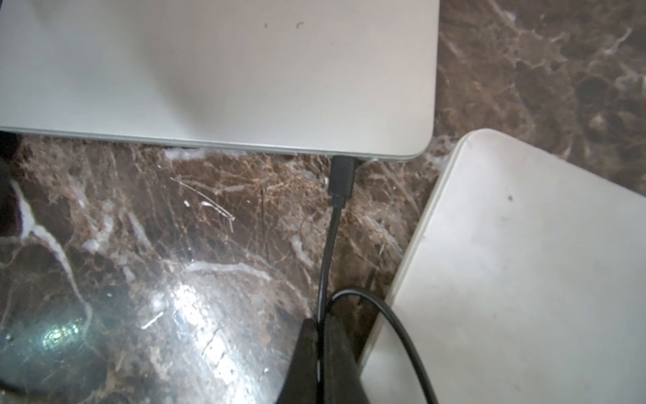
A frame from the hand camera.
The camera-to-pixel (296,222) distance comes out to 4.1 inches.
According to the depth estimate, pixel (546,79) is 3.9 inches from the camera.
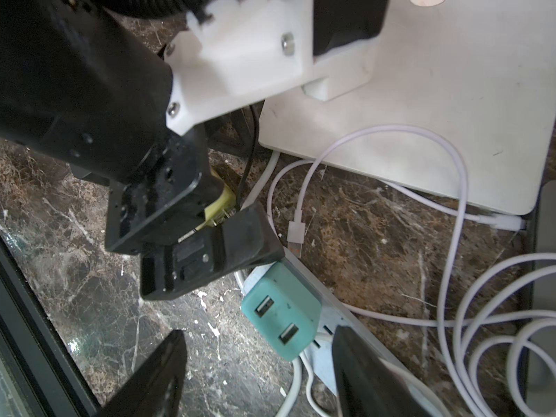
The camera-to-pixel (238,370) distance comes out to 7.8 inches.
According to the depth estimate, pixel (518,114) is 7.4 inches from the camera.
